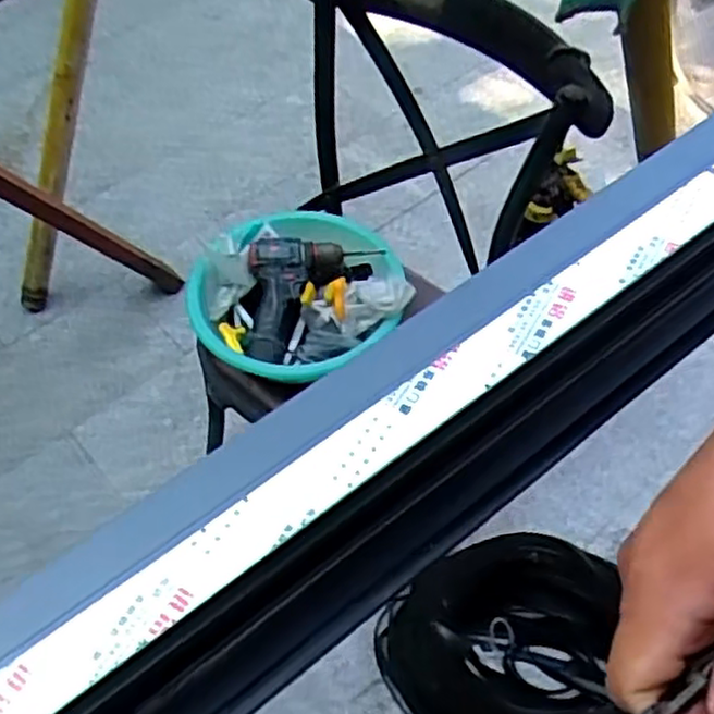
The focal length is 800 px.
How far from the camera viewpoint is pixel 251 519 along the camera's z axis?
0.307m

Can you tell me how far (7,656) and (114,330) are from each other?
1.659 meters

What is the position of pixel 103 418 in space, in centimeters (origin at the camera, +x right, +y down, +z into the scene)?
(-55.2, 13.4, 173.4)

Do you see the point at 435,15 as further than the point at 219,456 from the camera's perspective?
Yes

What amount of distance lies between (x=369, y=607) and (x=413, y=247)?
166.5 cm

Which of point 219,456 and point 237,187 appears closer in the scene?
point 219,456

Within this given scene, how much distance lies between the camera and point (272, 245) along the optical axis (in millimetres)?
1184

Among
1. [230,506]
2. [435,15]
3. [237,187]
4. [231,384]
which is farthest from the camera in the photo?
[237,187]

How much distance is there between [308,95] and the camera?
2551 mm

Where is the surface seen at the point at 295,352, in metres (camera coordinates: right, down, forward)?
(-0.090, -0.007, 1.170)

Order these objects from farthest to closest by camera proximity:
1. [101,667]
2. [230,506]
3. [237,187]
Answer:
1. [237,187]
2. [230,506]
3. [101,667]

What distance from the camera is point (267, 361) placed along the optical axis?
111.9cm

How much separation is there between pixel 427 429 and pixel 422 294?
0.856 meters

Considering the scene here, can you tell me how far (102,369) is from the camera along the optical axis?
5.922 feet

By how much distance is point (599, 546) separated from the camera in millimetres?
1516

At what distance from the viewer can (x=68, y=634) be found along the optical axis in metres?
0.284

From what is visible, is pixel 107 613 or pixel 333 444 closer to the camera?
pixel 107 613

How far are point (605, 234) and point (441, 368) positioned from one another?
0.375ft

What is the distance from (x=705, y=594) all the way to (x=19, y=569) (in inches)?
59.24

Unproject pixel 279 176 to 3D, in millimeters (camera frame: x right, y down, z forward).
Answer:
(-210, -486, 2162)

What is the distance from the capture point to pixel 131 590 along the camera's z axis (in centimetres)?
29.1

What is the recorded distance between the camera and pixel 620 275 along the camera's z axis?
37.1 centimetres

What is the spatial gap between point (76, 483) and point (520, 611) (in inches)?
35.95
